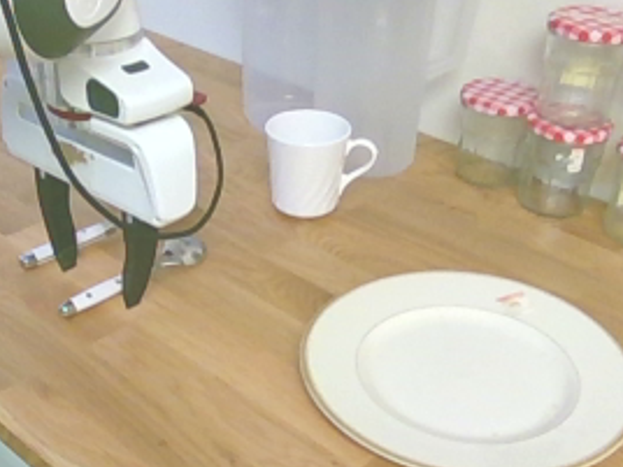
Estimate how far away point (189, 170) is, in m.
0.673
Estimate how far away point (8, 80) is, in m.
0.728
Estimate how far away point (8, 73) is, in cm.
72.6
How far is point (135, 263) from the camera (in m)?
0.737
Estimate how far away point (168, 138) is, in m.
0.651
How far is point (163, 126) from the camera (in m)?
0.650
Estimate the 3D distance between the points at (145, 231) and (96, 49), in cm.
14.3
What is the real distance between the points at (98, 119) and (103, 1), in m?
0.099
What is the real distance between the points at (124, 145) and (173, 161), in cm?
4.1
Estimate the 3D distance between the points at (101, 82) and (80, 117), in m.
0.053
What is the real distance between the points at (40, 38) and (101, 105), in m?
0.098
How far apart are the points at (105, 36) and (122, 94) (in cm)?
4.5
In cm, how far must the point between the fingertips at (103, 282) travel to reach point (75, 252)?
4.2
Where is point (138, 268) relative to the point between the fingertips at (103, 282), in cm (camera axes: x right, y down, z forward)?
3.7, -0.6, -5.4
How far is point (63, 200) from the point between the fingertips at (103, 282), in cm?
7.6
